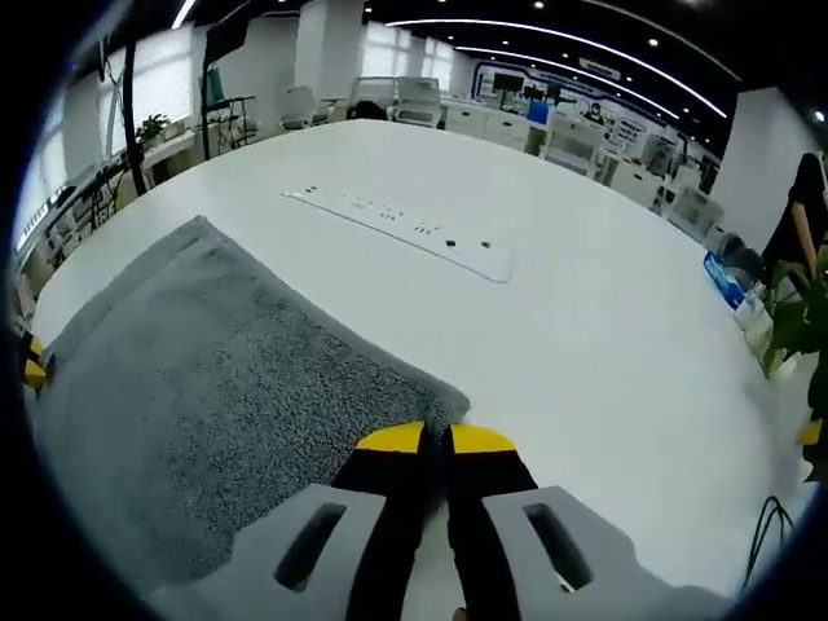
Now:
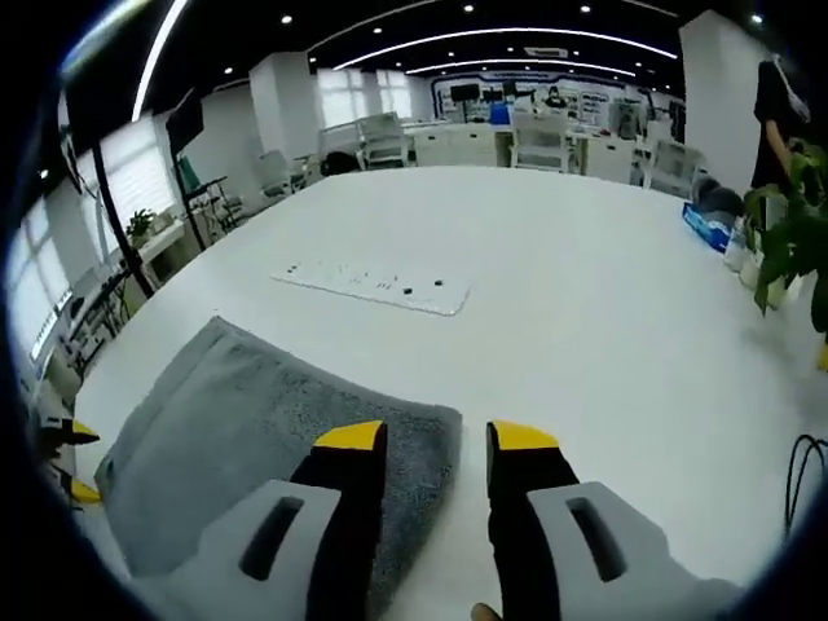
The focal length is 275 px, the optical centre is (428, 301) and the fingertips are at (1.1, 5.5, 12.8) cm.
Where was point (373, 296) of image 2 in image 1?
[408, 239]
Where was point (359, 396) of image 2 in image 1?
[349, 344]
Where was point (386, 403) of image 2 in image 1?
[383, 360]
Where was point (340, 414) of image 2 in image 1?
[319, 358]
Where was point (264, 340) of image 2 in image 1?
[247, 251]
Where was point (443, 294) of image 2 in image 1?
[490, 257]
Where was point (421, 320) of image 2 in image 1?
[461, 277]
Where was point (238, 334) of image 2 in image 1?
[221, 239]
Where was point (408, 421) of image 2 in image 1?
[411, 392]
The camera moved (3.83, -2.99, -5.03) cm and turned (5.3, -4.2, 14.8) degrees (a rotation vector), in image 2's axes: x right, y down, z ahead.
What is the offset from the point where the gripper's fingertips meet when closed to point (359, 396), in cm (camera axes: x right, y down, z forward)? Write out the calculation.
Same point in image 1: (349, 344)
Lens distortion: too large to triangulate
Depth ≈ 18.9 cm
Right of the camera ≈ -5.1 cm
Down from the camera ≈ 7.0 cm
From the fingertips = (right, down, depth) − fingertips = (-5.1, 7.0, 18.9) − (1.1, 5.5, 12.8) = (-6.2, 1.5, 6.1) cm
Would closing now pinch that exact spot? no
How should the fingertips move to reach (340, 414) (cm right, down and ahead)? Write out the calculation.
Same point in image 1: (319, 358)
Lens distortion: too large to triangulate
Depth ≈ 17.7 cm
Right of the camera ≈ -6.3 cm
Down from the camera ≈ 8.1 cm
From the fingertips = (right, down, depth) − fingertips = (-6.3, 8.1, 17.7) − (1.1, 5.5, 12.8) = (-7.4, 2.6, 4.9) cm
Would closing now pinch that exact spot? no
